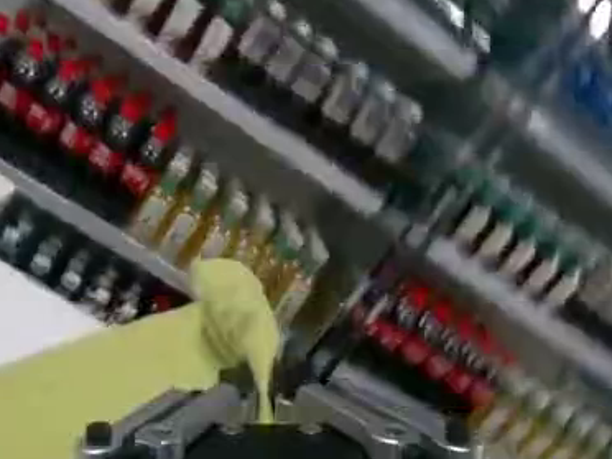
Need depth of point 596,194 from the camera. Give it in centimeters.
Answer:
142.1 centimeters.
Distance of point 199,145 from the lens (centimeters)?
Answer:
137.1 centimeters.
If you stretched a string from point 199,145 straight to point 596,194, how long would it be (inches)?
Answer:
38.4 inches.
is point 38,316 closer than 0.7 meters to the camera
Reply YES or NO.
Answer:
YES.
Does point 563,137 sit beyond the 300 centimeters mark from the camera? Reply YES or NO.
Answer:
NO.
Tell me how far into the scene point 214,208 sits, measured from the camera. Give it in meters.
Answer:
1.174 meters.
